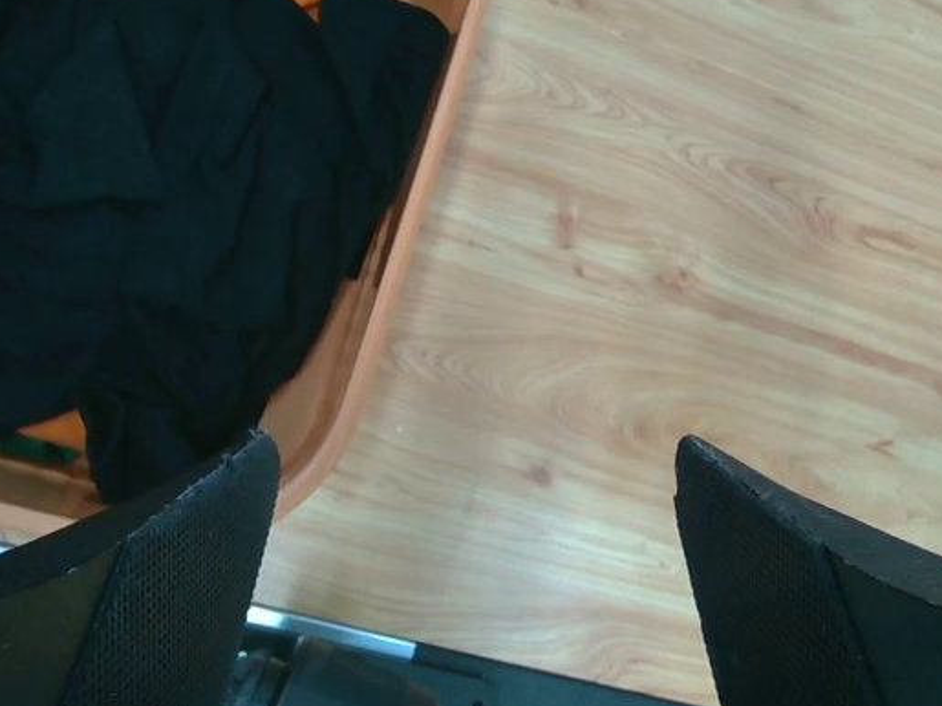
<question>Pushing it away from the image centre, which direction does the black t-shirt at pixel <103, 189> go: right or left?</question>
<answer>left</answer>
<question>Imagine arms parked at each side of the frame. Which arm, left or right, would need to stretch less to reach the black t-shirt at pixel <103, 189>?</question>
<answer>left</answer>
